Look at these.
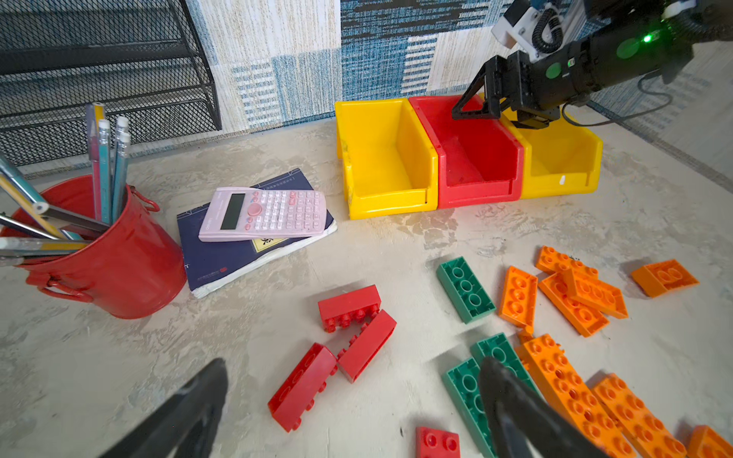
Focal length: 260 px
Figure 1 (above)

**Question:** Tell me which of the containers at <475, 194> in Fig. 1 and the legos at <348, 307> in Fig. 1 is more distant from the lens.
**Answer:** The containers

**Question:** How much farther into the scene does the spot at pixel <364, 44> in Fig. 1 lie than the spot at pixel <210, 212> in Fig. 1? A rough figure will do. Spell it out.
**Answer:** Six inches

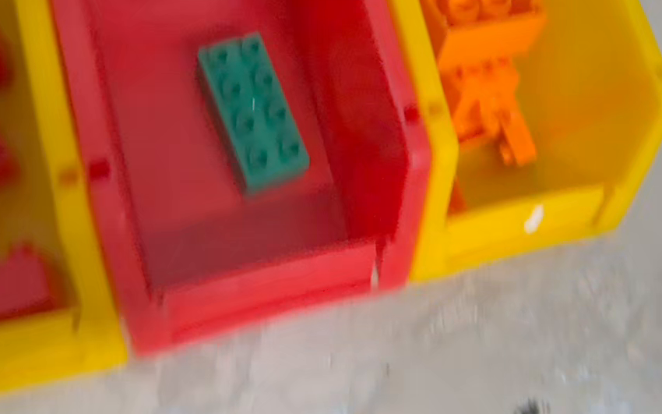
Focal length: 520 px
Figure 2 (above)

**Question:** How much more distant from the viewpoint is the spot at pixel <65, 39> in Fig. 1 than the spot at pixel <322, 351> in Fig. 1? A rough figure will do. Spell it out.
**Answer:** Four inches

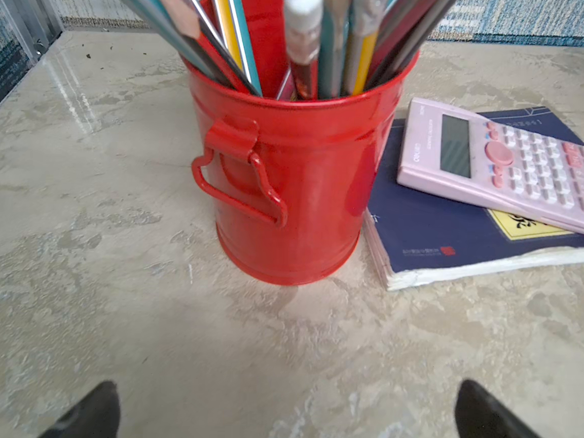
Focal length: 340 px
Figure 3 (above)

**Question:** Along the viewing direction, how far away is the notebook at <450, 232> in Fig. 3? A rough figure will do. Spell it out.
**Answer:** Eight inches

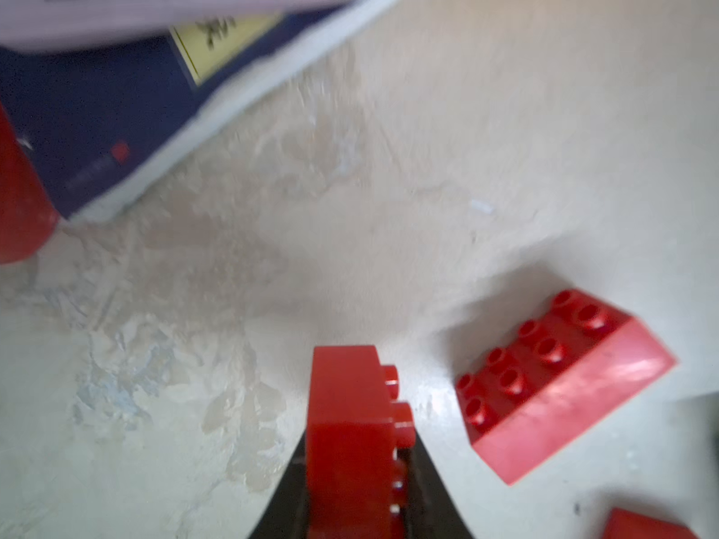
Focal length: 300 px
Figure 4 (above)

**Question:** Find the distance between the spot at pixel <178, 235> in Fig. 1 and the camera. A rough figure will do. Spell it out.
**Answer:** Fourteen inches

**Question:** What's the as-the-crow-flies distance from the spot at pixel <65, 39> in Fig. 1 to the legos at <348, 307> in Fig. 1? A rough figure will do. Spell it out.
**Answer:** Nineteen inches

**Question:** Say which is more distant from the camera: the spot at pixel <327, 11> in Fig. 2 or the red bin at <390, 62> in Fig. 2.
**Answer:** The spot at pixel <327, 11> in Fig. 2

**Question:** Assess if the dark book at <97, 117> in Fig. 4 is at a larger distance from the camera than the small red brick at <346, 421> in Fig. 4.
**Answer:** Yes

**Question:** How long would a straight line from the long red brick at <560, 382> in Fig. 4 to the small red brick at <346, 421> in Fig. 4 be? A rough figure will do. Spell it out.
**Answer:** Three inches

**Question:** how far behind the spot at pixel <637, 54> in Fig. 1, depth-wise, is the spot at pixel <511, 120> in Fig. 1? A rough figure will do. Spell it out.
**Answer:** Seven inches

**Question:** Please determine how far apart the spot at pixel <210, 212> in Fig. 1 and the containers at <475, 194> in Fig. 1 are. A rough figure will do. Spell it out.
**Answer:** Fourteen inches

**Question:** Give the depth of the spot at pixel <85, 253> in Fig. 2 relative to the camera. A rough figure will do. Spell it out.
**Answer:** Six inches

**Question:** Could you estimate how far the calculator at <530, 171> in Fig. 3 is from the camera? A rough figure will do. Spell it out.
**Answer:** Nine inches

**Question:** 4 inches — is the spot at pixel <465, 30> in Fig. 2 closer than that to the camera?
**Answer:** No

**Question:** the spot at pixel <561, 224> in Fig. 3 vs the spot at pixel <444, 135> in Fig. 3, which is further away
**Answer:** The spot at pixel <444, 135> in Fig. 3

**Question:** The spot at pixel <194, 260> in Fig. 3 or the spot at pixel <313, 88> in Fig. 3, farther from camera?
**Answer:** The spot at pixel <194, 260> in Fig. 3

